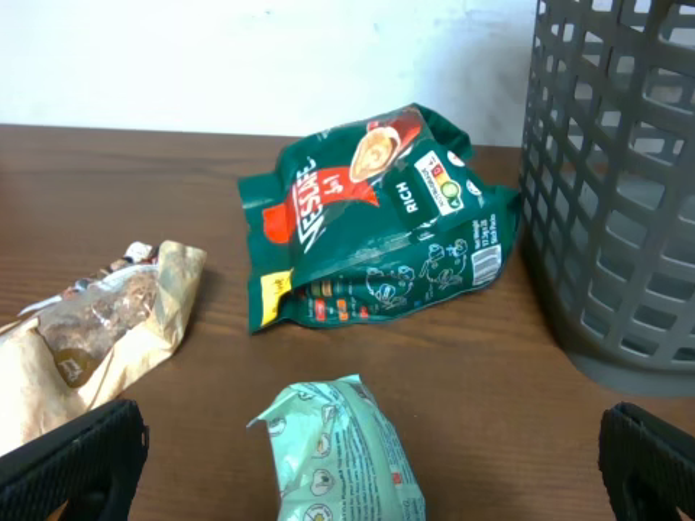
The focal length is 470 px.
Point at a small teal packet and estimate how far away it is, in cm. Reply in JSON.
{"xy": [346, 479], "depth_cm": 20.1}
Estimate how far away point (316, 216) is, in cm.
34.8
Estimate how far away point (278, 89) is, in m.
0.581
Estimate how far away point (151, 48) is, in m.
0.562
